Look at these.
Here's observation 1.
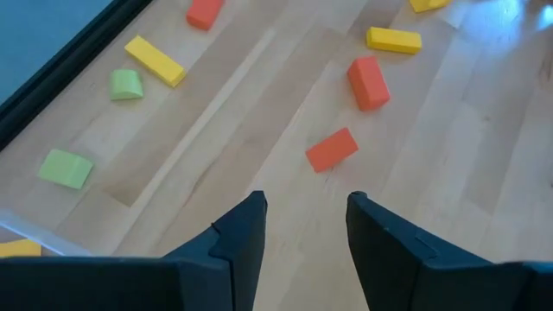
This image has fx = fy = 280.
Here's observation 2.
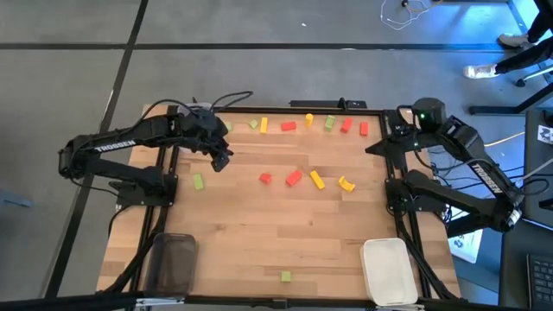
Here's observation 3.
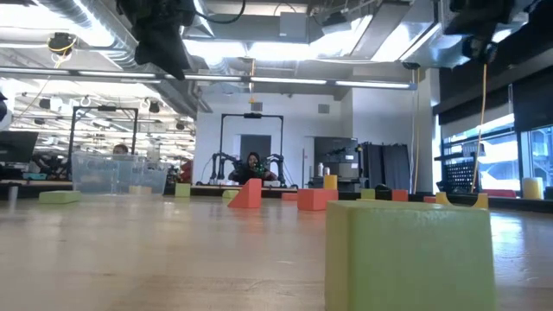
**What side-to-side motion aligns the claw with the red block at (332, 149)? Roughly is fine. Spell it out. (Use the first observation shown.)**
right: fifty-one millimetres

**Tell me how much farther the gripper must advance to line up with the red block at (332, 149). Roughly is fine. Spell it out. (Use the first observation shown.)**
two hundred twelve millimetres

